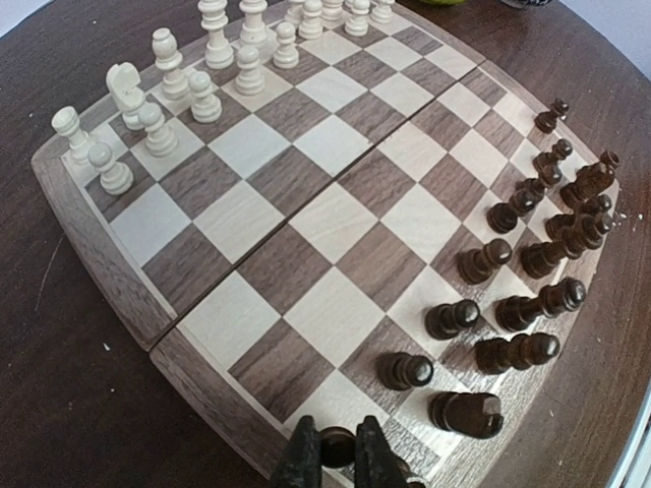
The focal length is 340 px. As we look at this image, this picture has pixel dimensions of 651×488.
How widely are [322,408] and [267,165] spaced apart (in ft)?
0.361

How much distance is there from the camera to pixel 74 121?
0.122m

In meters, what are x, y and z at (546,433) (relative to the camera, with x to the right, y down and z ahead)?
(0.121, 0.103, 0.152)

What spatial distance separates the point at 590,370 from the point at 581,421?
3.3 cm

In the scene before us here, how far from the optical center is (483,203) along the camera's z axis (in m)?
0.167

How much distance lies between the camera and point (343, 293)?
0.459 ft

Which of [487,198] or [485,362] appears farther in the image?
[487,198]

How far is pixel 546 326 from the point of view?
0.149 metres

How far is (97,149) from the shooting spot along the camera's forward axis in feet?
0.387

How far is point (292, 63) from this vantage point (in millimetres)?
179

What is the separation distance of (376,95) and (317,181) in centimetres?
7.1

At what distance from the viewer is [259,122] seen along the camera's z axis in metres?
0.165

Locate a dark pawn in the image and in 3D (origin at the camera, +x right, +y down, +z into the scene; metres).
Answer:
[337, 445], at (0.001, 0.058, 0.092)

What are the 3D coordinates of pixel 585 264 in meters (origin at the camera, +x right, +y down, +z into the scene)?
(0.147, 0.007, 0.165)

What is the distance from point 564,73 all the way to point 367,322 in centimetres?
35.8

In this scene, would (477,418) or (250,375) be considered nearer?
(477,418)

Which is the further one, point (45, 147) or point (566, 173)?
point (566, 173)

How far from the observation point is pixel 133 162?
0.486 ft
